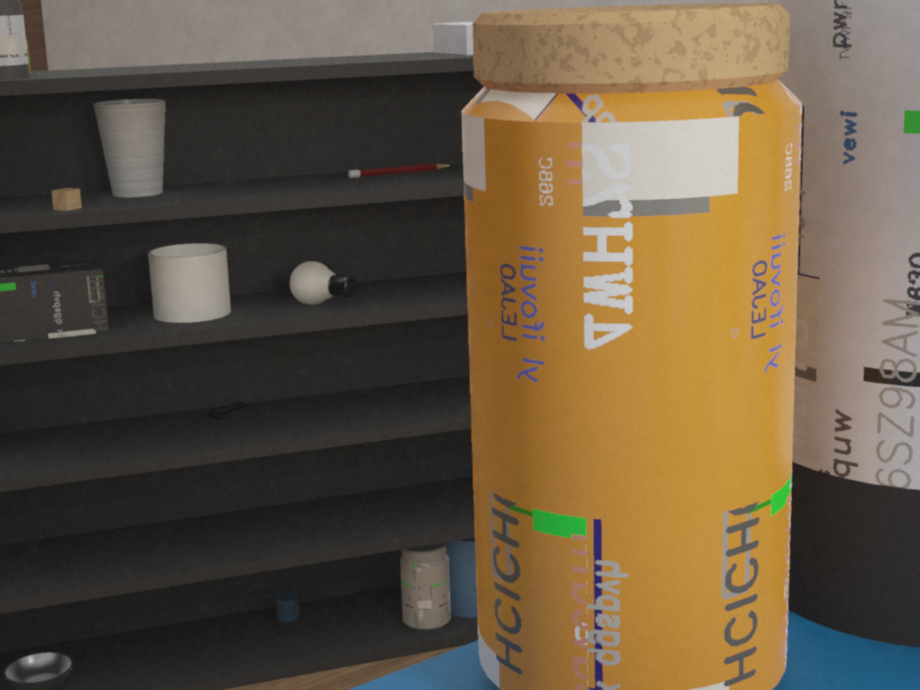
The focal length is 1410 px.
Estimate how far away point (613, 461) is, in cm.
27.9
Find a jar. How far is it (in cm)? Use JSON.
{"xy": [632, 343], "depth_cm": 27.3}
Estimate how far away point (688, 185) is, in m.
0.266
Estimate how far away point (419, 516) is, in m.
1.814
